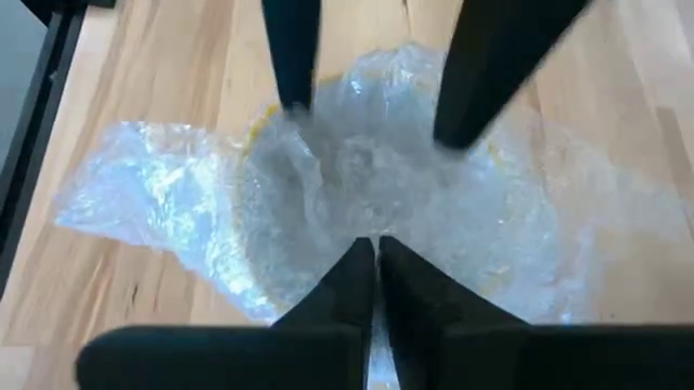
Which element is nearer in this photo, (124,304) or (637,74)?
(124,304)

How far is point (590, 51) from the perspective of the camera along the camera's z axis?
0.24 metres

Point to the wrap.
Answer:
[358,185]

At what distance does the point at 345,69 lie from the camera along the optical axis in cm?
22.2

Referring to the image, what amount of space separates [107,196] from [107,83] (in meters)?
0.07

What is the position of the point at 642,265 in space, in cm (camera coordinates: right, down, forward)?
(17.1, 4.0, 20.2)

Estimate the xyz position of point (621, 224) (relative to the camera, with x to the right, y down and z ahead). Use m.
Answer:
(0.164, 0.017, 0.208)

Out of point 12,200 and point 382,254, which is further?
point 12,200

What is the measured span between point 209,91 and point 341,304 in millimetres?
188

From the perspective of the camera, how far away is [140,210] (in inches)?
7.31

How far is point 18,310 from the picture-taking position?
172 millimetres

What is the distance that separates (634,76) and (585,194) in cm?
10.1

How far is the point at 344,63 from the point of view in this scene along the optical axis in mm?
224

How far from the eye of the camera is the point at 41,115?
8.16 inches

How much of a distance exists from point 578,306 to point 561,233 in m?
0.04

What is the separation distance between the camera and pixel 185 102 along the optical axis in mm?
208

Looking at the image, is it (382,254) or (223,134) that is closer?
(382,254)

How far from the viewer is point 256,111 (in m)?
0.21
